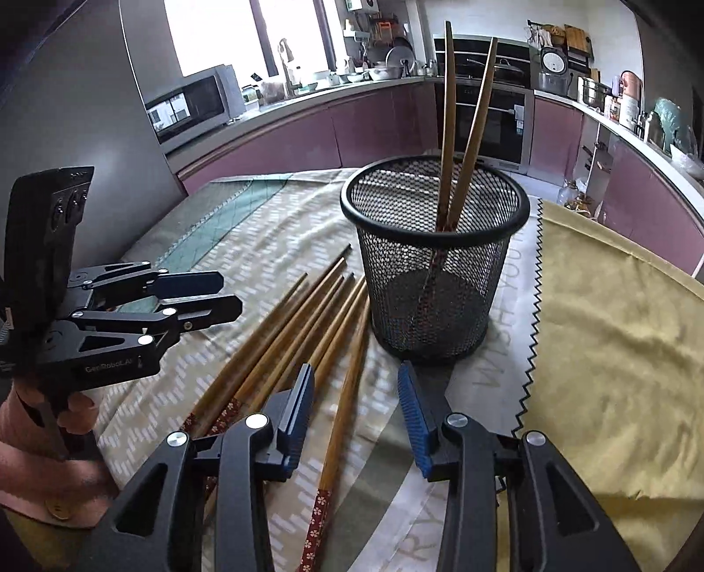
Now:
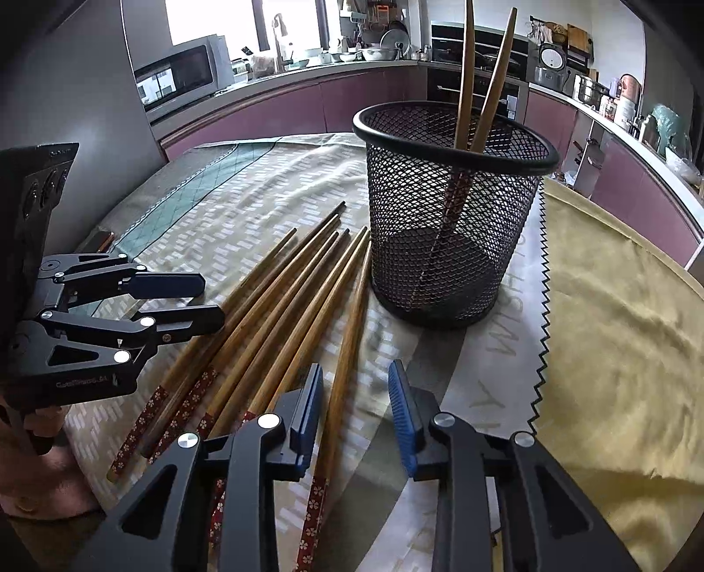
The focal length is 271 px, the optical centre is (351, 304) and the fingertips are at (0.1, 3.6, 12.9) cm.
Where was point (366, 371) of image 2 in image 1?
[364, 403]
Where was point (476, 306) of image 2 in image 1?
[464, 343]
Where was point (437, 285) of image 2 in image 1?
[427, 327]
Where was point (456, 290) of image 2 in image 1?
[444, 330]
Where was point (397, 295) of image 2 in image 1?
[392, 338]
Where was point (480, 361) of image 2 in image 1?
[465, 394]
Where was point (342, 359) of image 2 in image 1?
[344, 392]
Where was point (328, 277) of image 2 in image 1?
[335, 320]
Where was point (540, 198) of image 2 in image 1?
[538, 224]
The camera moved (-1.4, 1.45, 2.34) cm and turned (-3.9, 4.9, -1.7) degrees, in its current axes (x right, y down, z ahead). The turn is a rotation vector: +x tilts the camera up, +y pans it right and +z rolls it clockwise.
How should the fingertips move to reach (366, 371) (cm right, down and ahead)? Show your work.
In image 1: (364, 403)
Lens distortion: small
Without the rotation = (364, 403) rotated by (3.9, -4.9, 1.7) degrees = (338, 383)
Shift in x = 338 − 366 = -28 px
Pixels from centre = 338 − 351 = -13 px
Depth = (focal length × move right − pixels from centre × move ahead) ÷ shift = (271 × (-1.4) − (-13) × 2.34) ÷ (-28) = (-379.4 − (-30.42)) ÷ (-28) = -348.98 ÷ (-28) = 12.5 cm
Right of the camera = (x − centre x) × depth ÷ focal length = (366 − 351) × 12.5 ÷ 271 = 0.7 cm
Down from the camera = (y − centre y) × depth ÷ focal length = (371 − 304) × 12.5 ÷ 271 = 3.1 cm
Offset = (right, down, depth) − fingertips = (0.7, 3.1, 12.5) − (0.1, 3.6, 12.9) = (0.6, -0.5, -0.4) cm
Would closing now pinch that exact spot? yes
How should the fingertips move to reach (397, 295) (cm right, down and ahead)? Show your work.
In image 1: (392, 338)
Lens distortion: small
Without the rotation = (392, 338) rotated by (3.9, -4.9, 1.7) degrees = (368, 320)
Shift in x = 368 − 397 = -29 px
Pixels from centre = 368 − 351 = 17 px
Depth = (focal length × move right − pixels from centre × move ahead) ÷ shift = (271 × (-1.4) − 17 × 2.34) ÷ (-29) = (-379.4 − 39.78) ÷ (-29) = -419.18 ÷ (-29) = 14.5 cm
Right of the camera = (x − centre x) × depth ÷ focal length = (397 − 351) × 14.5 ÷ 271 = 2.5 cm
Down from the camera = (y − centre y) × depth ÷ focal length = (295 − 304) × 14.5 ÷ 271 = -0.5 cm
Offset = (right, down, depth) − fingertips = (2.5, -0.5, 14.5) − (0.1, 3.6, 12.9) = (2.4, -4.1, 1.6) cm
Would closing now pinch that exact spot? no
